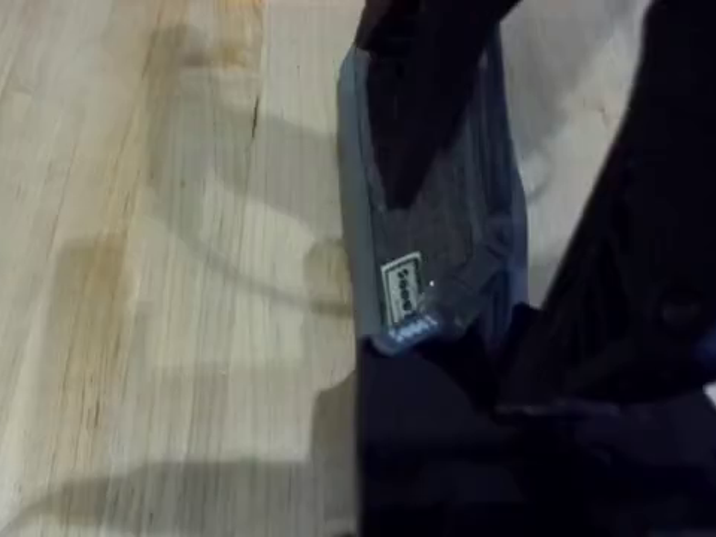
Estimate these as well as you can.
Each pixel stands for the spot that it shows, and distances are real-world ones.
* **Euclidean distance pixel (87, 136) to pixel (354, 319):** 17.4 centimeters
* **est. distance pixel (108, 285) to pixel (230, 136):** 10.3 centimeters
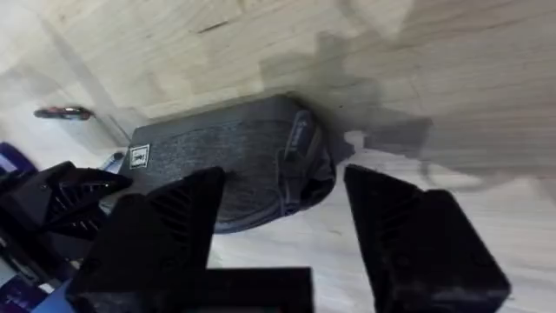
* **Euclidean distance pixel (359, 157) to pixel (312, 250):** 15.9 centimeters
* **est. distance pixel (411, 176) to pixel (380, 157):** 2.5 centimeters
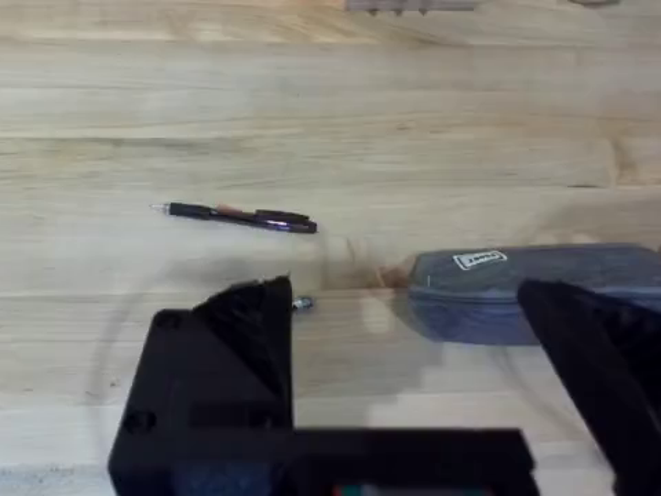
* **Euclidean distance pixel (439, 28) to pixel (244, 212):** 25.6 centimeters
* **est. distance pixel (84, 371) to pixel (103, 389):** 2.2 centimeters
